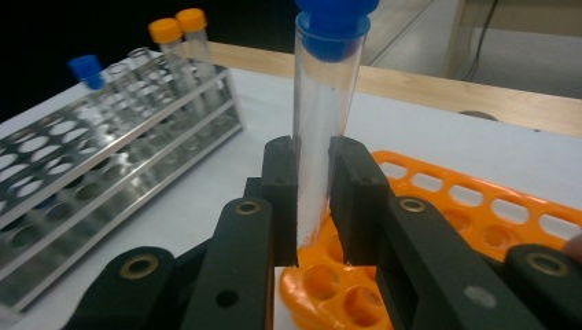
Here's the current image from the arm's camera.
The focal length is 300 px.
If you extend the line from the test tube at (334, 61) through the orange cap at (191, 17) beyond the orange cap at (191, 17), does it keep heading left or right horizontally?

left

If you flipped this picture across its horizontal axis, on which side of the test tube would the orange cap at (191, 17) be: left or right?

left

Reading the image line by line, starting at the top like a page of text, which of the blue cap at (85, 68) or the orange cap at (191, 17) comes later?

the blue cap

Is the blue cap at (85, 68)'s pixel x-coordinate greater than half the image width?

no

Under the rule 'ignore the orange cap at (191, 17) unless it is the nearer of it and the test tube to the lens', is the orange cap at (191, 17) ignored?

yes

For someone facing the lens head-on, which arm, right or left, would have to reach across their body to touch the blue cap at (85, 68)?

left

